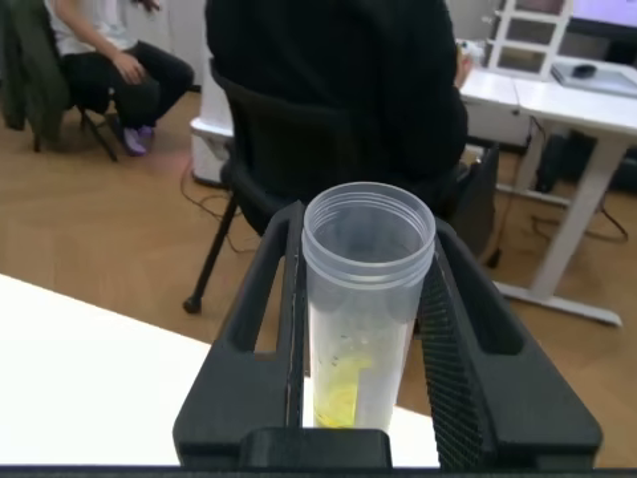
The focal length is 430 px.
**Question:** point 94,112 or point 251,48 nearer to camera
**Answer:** point 251,48

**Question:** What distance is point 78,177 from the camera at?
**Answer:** 208cm

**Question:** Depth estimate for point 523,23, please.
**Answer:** 149cm

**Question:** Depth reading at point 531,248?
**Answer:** 192cm

